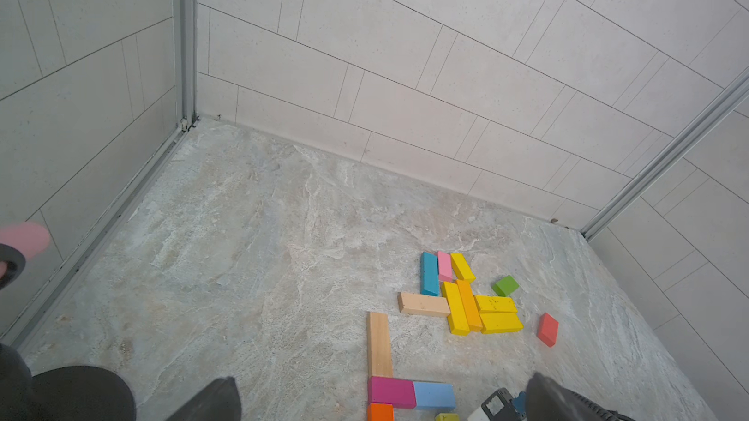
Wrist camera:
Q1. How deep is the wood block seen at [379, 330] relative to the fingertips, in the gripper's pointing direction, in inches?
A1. About 9.9 in along the axis.

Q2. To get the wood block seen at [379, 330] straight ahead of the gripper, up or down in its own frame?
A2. It's down in the gripper's frame.

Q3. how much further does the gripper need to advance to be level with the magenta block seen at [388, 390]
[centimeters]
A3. About 18.6 cm along the axis.

